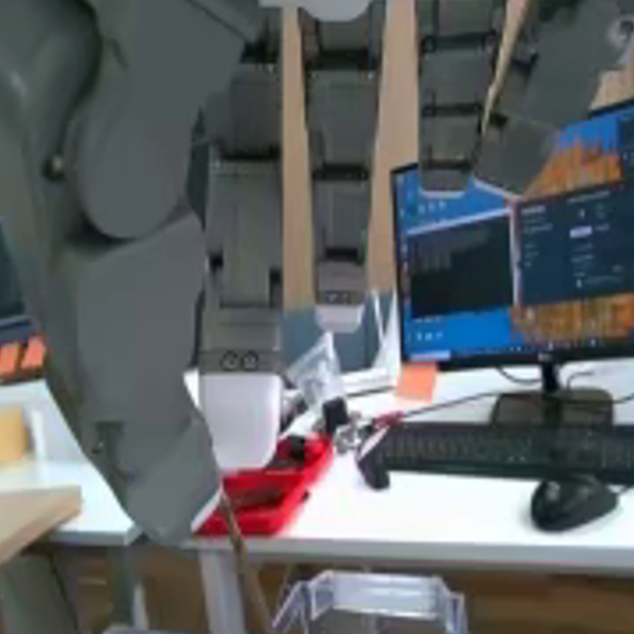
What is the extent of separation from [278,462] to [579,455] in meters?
0.487

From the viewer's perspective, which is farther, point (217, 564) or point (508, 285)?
point (508, 285)

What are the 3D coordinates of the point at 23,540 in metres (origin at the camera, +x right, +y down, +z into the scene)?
(-0.461, 0.264, 0.737)

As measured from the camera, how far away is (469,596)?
68.56 inches

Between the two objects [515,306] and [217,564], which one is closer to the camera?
[217,564]

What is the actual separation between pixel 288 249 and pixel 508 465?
230.5 centimetres

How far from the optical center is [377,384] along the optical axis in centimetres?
129.3

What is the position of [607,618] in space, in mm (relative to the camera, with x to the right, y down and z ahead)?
(927, 724, 1519)

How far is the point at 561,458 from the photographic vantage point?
2.255 feet

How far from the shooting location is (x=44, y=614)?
1.635 m

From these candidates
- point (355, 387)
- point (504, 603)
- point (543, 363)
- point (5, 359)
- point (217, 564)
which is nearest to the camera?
point (217, 564)

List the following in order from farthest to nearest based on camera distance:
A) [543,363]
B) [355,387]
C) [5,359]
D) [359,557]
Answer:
[5,359] > [355,387] > [543,363] > [359,557]

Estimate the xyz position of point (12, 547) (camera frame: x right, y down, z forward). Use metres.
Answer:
(-0.466, 0.265, 0.717)

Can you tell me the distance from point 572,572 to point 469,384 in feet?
1.966

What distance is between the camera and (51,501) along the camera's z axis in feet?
2.684

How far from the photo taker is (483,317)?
92.4 centimetres

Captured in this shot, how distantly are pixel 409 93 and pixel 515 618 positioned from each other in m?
1.943

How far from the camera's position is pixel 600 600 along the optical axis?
1.600 m

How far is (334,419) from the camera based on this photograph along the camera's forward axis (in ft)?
3.310

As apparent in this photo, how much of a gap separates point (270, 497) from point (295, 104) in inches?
95.58

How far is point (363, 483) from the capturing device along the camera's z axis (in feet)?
2.535

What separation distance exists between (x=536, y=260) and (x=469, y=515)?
0.421m
